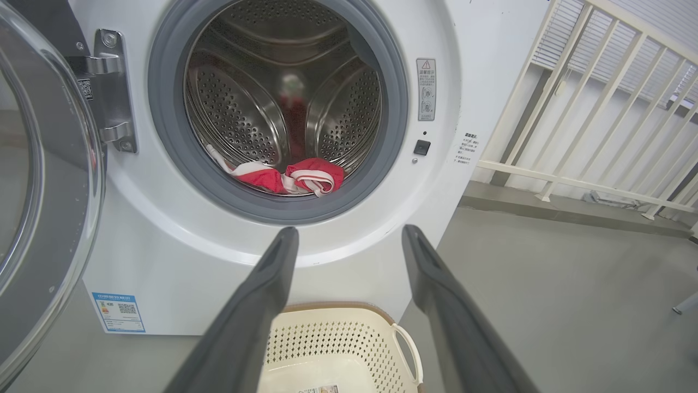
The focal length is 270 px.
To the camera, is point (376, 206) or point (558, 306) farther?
point (558, 306)

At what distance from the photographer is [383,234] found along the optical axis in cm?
45.6

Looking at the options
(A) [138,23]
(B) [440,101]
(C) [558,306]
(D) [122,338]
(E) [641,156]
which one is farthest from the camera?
(E) [641,156]

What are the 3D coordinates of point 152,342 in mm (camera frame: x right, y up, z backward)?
(-388, -303, -503)

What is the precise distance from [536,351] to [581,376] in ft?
0.364

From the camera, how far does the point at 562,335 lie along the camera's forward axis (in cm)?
74.7

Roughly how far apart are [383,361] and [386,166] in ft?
1.221

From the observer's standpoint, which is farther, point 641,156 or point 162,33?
point 641,156

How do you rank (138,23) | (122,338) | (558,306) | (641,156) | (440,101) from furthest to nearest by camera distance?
(641,156) → (558,306) → (122,338) → (440,101) → (138,23)

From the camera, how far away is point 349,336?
53.8cm

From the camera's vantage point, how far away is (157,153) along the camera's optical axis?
0.351m

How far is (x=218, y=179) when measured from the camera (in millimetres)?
399

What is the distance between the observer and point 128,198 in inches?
14.16

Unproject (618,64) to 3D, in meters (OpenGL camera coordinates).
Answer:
(1.094, 0.507, -1.028)

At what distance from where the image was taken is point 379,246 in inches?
18.38

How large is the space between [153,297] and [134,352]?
0.446 feet

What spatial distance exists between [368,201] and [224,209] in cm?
22.5

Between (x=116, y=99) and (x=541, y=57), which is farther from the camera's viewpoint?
(x=541, y=57)

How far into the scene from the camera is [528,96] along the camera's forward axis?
1117mm

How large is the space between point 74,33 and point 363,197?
38.1cm

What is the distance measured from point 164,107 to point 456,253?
39.06 inches

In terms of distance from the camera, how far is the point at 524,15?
325 millimetres

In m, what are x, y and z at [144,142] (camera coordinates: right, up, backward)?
(-0.270, 0.060, -0.342)
